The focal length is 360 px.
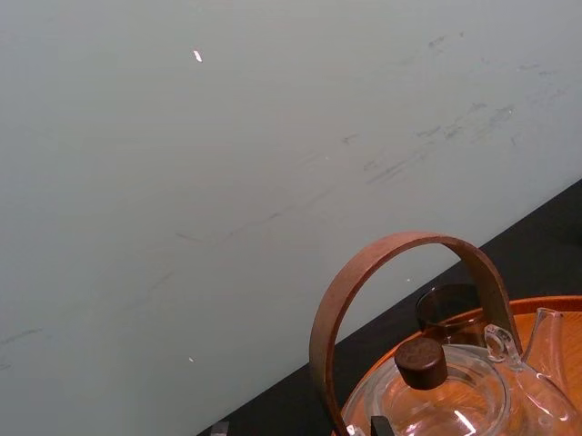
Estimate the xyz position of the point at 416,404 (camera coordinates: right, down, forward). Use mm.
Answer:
(60, 91, 175)

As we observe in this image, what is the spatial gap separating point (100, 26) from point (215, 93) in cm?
10.8

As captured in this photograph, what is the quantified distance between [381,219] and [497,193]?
182 millimetres

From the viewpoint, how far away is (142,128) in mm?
328

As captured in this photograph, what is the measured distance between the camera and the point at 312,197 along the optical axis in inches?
15.50

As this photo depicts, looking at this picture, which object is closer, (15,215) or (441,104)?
(15,215)

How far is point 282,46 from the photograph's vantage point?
1.162 feet

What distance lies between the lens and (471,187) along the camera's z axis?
0.465 m

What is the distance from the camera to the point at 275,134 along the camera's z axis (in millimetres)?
369

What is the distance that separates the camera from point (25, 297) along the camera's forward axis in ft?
1.051

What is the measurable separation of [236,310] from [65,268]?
0.552 feet

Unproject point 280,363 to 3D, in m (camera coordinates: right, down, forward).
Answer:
(-0.016, 0.167, 0.413)

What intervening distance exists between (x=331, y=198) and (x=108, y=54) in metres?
0.253

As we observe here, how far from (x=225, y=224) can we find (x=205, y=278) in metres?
0.059

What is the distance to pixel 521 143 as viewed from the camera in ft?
1.571

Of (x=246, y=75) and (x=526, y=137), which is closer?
(x=246, y=75)

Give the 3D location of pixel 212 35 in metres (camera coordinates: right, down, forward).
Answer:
(-0.076, -0.170, 0.333)

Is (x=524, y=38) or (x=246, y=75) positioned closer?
(x=246, y=75)

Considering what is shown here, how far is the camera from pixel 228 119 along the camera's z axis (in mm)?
351

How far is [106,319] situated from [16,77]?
0.224 metres

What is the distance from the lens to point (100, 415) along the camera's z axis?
1.141 feet
